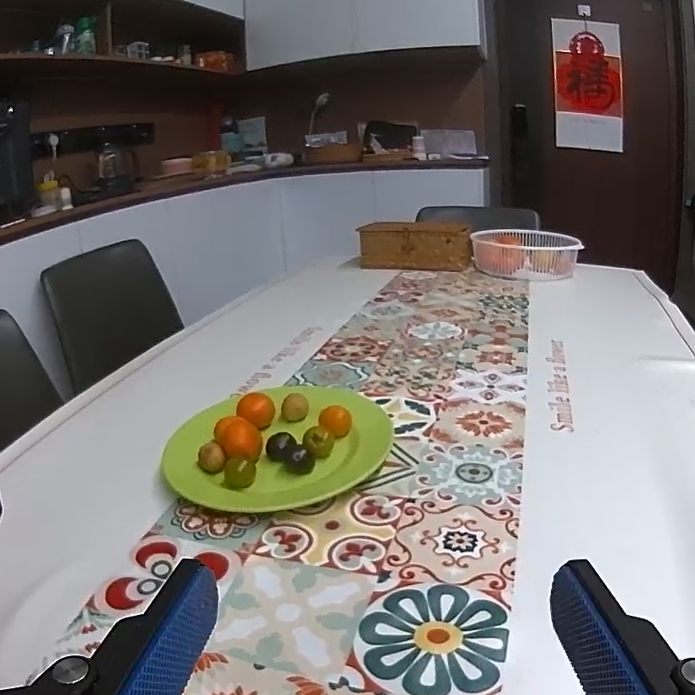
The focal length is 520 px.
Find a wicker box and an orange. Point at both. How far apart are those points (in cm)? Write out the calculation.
Wicker box: pixel (387, 244), depth ≈ 117.9 cm
Orange: pixel (257, 408), depth ≈ 51.9 cm
Gap across the image ≈ 42.5 cm
Depth gap = 117.9 - 51.9 = 66.0 cm
Straight-line distance = √(gap across the image² + depth gap²) = √(42.5² + 66.0²) = 78.5 cm
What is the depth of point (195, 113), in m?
2.039
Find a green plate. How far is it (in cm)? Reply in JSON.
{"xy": [360, 453], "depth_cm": 46.9}
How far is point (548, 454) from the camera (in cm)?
47.9
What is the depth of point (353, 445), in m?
0.491
